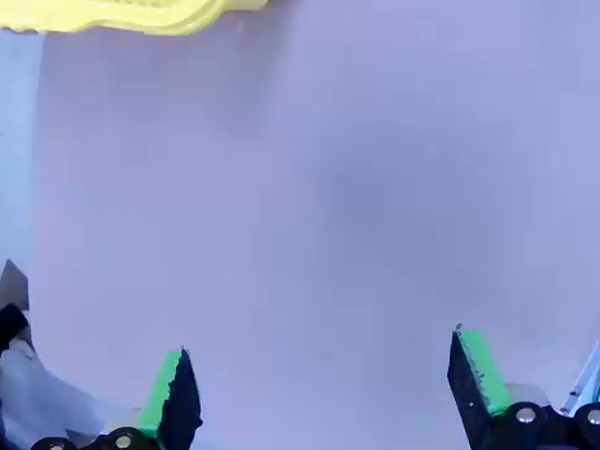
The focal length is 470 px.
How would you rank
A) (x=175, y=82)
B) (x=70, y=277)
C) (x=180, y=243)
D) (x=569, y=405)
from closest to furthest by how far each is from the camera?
1. (x=175, y=82)
2. (x=180, y=243)
3. (x=70, y=277)
4. (x=569, y=405)

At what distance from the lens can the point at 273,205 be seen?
394mm

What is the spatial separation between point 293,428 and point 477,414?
0.395 meters

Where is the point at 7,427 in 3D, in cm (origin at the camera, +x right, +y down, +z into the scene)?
(-151.7, 107.3, 192.5)

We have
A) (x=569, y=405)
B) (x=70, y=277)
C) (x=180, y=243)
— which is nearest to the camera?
(x=180, y=243)

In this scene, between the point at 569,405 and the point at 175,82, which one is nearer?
the point at 175,82

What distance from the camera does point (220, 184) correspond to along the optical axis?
398 mm

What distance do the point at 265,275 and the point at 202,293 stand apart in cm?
6.7

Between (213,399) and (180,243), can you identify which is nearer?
(180,243)

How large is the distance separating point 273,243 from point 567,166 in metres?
0.261

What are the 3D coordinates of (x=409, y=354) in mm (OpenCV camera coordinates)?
(101, 120, 412)

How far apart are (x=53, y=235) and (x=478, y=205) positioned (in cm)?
42.0

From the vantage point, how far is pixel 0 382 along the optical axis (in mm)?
1828

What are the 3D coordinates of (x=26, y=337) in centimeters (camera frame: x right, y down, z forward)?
(-112.4, 47.3, 165.0)

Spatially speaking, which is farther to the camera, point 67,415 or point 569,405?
point 67,415

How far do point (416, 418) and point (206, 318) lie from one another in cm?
23.3

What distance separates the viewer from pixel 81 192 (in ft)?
1.400

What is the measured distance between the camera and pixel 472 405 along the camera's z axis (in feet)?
0.366

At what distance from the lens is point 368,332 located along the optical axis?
412 mm

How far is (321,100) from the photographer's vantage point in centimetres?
36.2

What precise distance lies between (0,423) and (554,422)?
2.660m

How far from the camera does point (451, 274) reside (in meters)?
0.383

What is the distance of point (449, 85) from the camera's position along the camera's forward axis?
0.340m
